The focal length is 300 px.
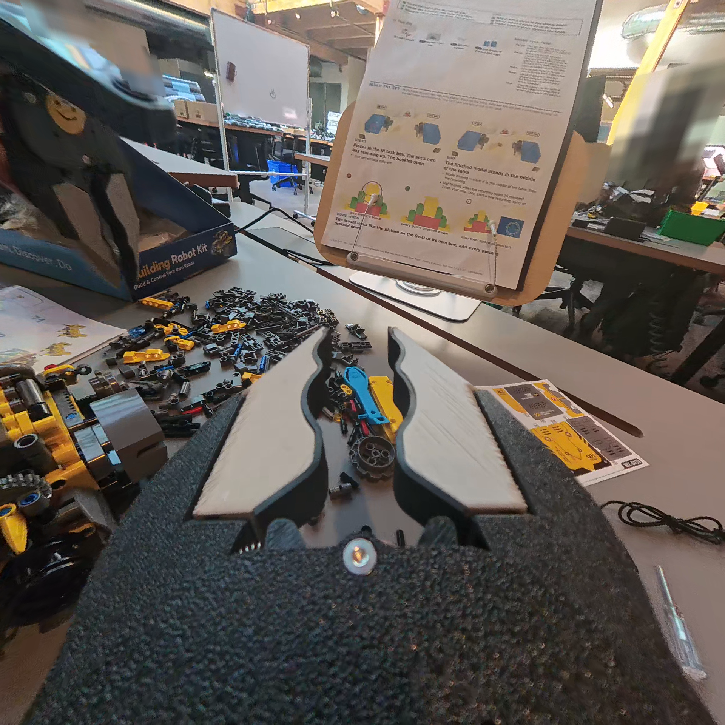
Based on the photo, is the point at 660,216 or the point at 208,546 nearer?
the point at 208,546

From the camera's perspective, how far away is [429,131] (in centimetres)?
41.7

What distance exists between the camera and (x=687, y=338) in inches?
86.87

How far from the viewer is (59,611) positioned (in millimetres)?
143

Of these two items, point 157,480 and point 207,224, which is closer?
point 157,480

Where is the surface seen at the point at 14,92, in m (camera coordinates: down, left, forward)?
(-0.177, 0.228, 0.200)

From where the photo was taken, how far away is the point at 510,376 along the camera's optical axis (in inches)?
14.96

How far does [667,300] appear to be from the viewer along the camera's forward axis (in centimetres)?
130.8

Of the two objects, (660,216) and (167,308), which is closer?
(167,308)

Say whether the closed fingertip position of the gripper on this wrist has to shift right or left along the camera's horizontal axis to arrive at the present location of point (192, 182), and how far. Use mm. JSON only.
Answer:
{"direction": "left", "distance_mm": 465}

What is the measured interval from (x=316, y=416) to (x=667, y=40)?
22.166ft

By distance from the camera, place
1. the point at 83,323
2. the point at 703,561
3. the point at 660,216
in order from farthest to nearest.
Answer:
the point at 660,216, the point at 83,323, the point at 703,561

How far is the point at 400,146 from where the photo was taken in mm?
424

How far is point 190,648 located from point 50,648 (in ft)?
0.615

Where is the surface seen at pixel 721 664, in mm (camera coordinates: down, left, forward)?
(172, -205, 174)

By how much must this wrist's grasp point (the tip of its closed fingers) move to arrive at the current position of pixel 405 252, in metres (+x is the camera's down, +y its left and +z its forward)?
(-0.142, -0.061, 0.279)

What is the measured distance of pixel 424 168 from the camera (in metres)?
0.422

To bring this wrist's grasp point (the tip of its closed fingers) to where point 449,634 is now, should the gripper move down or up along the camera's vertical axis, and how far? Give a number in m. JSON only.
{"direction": "down", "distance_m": 0.053}

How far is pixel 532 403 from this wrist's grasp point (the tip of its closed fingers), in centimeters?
27.5

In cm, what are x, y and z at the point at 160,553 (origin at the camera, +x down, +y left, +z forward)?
(3.5, 3.7, 5.5)

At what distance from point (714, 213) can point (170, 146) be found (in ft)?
16.155

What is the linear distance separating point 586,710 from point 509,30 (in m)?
0.668

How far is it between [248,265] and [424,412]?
1.784ft

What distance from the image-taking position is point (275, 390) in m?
0.096

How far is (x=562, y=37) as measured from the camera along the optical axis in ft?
1.371

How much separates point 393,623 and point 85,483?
198 mm

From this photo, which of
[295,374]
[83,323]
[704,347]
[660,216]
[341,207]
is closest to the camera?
[295,374]
